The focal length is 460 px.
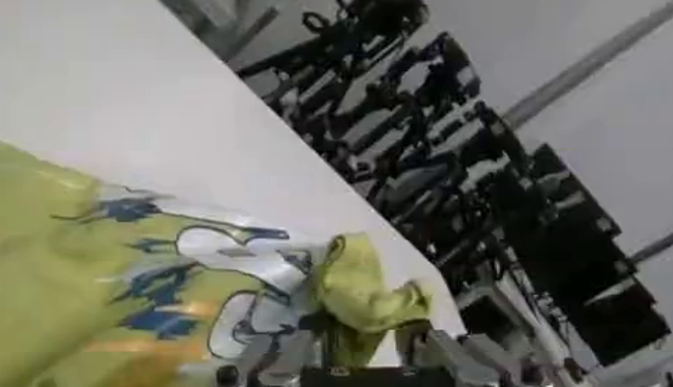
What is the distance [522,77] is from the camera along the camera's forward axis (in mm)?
1820

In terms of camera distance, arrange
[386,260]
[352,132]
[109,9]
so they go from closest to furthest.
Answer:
[109,9], [386,260], [352,132]

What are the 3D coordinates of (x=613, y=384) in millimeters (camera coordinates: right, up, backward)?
(1859, -1283, -3008)

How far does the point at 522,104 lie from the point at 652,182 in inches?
37.16

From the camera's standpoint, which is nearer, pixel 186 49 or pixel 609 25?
pixel 186 49

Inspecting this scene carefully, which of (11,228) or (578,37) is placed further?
(578,37)

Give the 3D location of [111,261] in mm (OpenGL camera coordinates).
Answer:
(-111, -34, -225)

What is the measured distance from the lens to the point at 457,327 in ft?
2.338

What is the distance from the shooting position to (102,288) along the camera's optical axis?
0.212m

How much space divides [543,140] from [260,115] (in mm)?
1766

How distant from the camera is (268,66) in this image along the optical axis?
1314 mm

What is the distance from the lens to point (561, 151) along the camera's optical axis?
81.23 inches

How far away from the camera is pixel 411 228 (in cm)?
148.1

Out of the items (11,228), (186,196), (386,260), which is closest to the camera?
(11,228)

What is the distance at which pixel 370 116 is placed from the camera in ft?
4.393

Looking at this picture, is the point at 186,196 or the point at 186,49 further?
the point at 186,49

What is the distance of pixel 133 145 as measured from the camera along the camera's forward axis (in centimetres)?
31.1

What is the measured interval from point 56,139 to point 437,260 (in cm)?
141.2

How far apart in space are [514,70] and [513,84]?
0.187ft

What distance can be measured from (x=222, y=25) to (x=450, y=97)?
0.662 metres

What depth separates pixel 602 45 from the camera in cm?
178.8

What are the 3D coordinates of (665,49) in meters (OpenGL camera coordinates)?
(1.308, 0.571, -1.838)

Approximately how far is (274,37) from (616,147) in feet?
5.336
